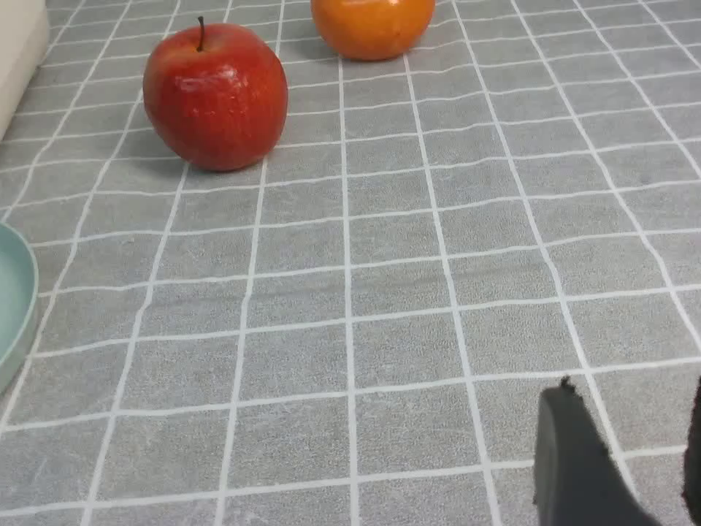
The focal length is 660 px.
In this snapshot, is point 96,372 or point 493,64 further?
point 493,64

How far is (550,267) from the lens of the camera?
0.311m

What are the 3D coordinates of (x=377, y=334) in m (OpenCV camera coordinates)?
(0.012, 0.032, 0.292)

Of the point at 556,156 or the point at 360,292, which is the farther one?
the point at 556,156

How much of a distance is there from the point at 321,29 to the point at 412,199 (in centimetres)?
18.2

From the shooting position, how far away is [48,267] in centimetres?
35.0

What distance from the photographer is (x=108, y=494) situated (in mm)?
248

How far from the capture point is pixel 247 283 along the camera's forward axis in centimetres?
32.5

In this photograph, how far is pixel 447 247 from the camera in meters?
0.330

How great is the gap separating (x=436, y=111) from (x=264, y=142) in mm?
117

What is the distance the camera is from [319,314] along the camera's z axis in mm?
304

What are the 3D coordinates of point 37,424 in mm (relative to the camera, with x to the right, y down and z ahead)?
(-127, 66, 275)

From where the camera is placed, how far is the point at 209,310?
0.313 meters

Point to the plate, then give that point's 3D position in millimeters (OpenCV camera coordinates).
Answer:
(5, 364), at (-145, 43, 285)

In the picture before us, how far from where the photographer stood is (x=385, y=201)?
1.192 feet

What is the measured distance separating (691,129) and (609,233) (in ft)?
0.367

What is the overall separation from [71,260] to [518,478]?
0.820ft
